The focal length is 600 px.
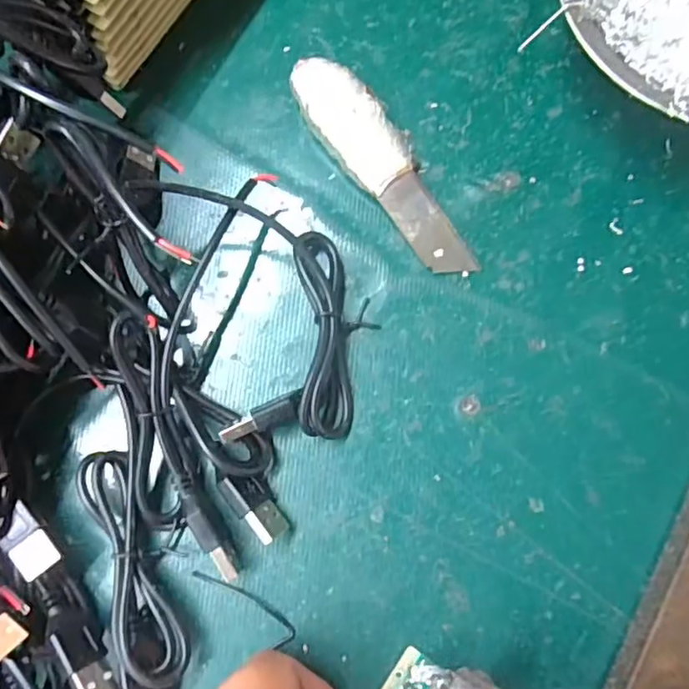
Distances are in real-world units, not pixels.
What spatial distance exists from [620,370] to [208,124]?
0.188 m

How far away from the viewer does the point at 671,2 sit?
0.235m

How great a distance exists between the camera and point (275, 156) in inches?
9.54

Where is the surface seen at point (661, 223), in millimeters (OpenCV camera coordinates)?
(121, -46, 229)

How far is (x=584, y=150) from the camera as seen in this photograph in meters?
0.235

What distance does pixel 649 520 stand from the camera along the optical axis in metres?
0.210

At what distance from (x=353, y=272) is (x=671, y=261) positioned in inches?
4.73

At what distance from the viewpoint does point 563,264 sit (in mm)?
228

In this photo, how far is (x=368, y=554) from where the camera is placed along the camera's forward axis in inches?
8.38

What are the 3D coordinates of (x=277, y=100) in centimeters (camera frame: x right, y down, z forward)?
(-2.8, -10.0, 24.6)

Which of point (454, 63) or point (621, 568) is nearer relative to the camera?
point (621, 568)

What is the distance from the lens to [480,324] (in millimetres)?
225

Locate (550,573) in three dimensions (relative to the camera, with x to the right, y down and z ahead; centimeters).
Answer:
(7.2, 8.0, 20.9)

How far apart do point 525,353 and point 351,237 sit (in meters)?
0.079

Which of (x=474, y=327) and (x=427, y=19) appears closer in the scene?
(x=474, y=327)

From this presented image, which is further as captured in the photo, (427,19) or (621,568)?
(427,19)

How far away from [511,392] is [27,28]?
20.6 centimetres

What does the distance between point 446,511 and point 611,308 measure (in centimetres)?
9.7

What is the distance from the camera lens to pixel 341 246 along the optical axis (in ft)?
0.765

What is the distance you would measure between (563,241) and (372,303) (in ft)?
0.252

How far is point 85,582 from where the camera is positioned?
0.214 m
